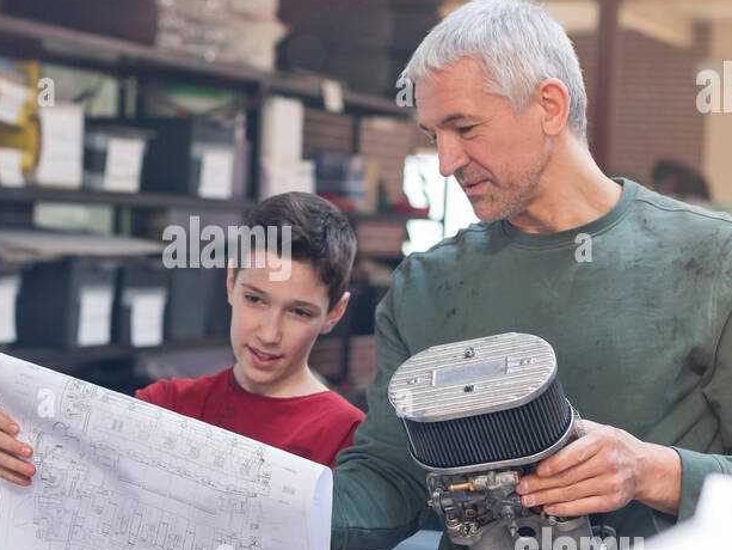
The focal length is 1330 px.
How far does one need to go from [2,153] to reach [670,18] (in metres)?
10.7

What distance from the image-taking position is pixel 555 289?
5.95 feet

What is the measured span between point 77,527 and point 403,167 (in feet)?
20.1

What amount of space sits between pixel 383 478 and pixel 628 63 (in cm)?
1320

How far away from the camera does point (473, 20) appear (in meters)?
1.85

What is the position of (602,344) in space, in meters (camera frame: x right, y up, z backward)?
(0.31, -0.09, -1.77)

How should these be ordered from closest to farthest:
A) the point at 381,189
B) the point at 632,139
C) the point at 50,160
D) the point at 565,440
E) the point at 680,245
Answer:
the point at 565,440
the point at 680,245
the point at 50,160
the point at 381,189
the point at 632,139

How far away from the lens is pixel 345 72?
617 centimetres

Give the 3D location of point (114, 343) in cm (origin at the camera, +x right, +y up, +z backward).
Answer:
(-88, -24, -460)

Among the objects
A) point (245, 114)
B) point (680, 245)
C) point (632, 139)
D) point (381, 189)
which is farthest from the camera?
point (632, 139)

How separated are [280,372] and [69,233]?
2.64m

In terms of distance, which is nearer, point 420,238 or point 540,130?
point 540,130

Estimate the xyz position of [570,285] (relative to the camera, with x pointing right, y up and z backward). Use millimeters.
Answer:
(269, -14, -1806)

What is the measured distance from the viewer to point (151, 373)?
16.2 ft

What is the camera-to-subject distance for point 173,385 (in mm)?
2286

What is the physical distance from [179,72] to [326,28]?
3.60ft

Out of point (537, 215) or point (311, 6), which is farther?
point (311, 6)

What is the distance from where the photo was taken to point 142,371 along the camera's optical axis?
4.95m

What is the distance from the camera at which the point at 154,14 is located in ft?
15.8

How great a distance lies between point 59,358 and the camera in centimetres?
442

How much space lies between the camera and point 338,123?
699cm

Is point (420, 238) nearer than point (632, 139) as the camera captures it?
Yes

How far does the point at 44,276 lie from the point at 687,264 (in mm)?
2922
